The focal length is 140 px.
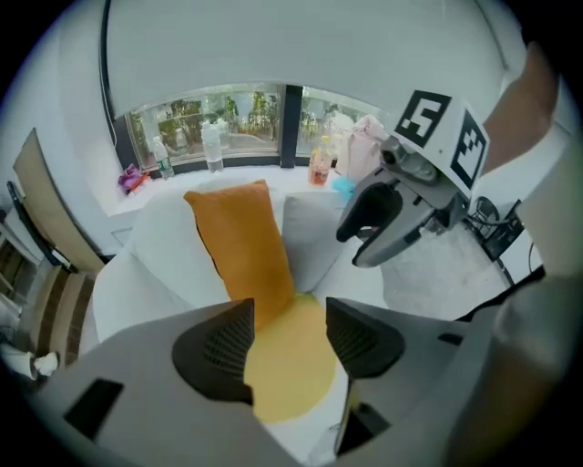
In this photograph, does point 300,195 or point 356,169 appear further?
point 356,169

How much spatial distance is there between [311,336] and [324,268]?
0.705ft

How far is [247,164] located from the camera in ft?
2.276

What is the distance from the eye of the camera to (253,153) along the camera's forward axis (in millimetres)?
684

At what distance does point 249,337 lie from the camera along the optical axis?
80 mm

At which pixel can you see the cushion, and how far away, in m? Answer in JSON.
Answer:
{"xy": [239, 246], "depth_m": 0.292}

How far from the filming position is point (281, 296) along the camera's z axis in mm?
369

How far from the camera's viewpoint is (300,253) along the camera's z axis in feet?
1.448

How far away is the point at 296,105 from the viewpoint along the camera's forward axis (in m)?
0.494

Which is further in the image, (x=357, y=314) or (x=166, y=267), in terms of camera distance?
(x=166, y=267)

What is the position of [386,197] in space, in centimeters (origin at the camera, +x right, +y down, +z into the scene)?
(11.9, -4.4, 15.0)

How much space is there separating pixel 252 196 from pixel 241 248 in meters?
0.120

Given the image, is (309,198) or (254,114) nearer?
(309,198)

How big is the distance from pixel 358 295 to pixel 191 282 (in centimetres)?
50.9

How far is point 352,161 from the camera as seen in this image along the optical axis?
0.617 meters

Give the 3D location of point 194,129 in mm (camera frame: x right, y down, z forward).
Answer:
(-613, -648, 637)

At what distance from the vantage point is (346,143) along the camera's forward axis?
0.641m

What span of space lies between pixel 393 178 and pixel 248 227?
279mm
